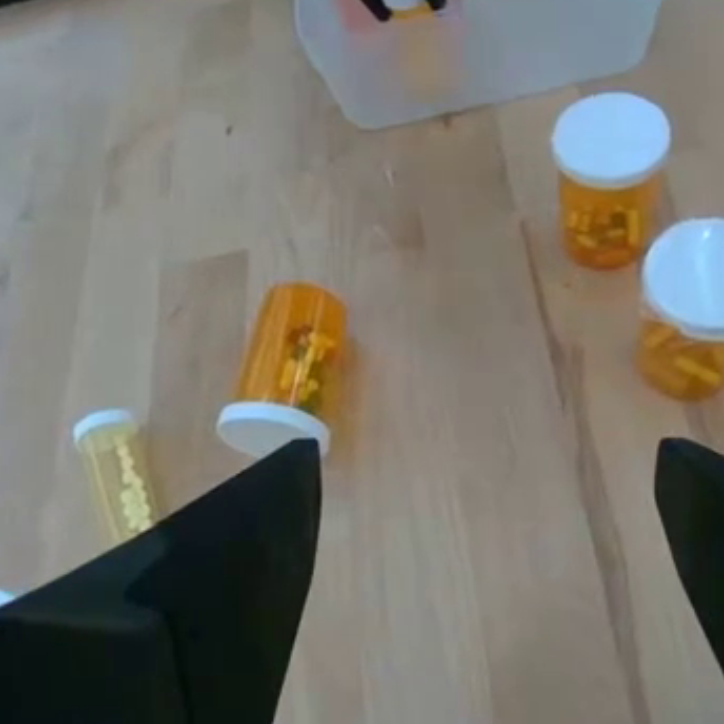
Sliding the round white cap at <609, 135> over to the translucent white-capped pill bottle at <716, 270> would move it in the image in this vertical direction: down.
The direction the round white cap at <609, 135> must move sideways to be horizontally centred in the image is left.
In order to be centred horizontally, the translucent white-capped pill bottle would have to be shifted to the left.
